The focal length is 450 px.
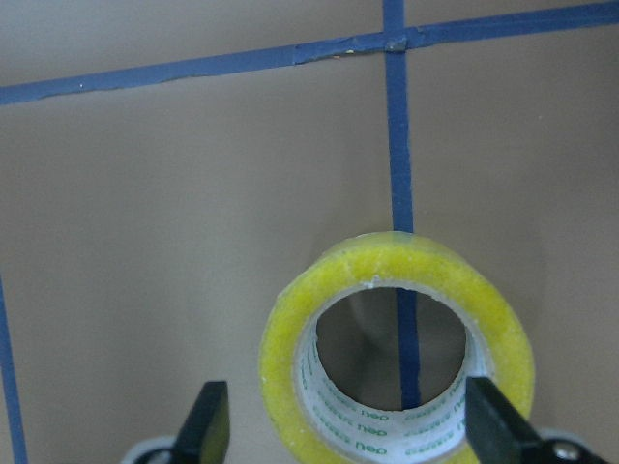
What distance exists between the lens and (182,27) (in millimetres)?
232

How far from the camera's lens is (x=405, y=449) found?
0.658ft

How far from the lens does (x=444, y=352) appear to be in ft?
0.743

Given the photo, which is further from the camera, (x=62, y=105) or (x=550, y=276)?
(x=62, y=105)

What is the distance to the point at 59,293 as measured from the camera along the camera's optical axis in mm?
260

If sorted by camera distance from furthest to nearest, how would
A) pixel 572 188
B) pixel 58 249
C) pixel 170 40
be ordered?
1. pixel 58 249
2. pixel 170 40
3. pixel 572 188

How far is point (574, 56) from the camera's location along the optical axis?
0.664ft

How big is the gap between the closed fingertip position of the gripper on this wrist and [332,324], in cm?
7.5

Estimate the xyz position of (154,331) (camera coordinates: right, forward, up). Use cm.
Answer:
(-8.8, 25.2, -5.5)

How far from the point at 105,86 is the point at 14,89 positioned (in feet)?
0.186

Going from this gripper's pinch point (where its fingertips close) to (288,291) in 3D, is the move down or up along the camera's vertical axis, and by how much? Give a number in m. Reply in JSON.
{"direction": "up", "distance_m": 0.033}

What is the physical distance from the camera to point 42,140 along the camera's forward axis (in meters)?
0.252

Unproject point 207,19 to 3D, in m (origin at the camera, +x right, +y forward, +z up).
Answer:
(-0.053, 0.229, 0.110)

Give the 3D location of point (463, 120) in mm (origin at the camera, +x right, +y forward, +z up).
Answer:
(73, 213, 54)

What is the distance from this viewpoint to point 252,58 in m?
0.227

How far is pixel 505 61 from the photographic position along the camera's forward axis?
0.207m

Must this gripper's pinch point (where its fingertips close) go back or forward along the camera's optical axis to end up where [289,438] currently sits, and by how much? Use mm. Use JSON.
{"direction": "forward", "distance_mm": 35}

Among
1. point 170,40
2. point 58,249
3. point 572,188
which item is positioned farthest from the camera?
point 58,249

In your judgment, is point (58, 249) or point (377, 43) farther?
point (58, 249)

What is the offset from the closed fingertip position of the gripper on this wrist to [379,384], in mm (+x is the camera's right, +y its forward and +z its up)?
(24, 74, -21)

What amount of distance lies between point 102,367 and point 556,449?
0.238 meters

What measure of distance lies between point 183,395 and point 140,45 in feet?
0.631

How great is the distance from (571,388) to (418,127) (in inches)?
5.80

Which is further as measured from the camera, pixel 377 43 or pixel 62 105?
pixel 62 105

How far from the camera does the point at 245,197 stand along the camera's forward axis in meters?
0.235

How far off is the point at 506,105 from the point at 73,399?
11.28 inches

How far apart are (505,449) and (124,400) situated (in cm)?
21.7
